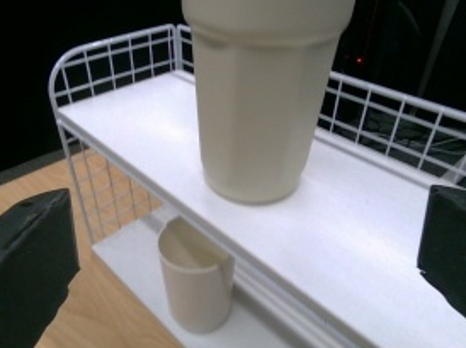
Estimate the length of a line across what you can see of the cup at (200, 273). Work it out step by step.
Real size ~ 6.1 cm
Edges: (164, 278), (233, 269)
Size in the image = sqrt((233 - 164)**2 + (278 - 269)**2) = 70 px
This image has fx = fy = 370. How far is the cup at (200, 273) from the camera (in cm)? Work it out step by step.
Depth = focal length * real size / size in the image = 370 * 6.1 / 70 = 32.2 cm
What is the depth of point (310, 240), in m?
0.223
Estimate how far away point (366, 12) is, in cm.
180.3
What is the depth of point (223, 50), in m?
0.184
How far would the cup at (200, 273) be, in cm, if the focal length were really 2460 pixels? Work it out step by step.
Depth = focal length * real size / size in the image = 2460 * 6.1 / 70 = 214.4 cm
